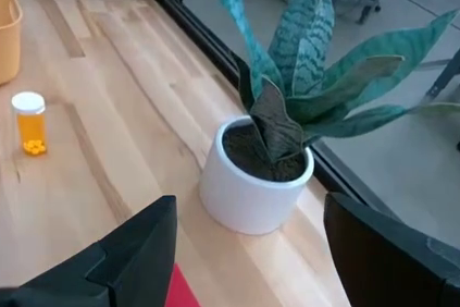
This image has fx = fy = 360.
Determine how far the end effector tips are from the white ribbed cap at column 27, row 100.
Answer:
about 11.2 inches
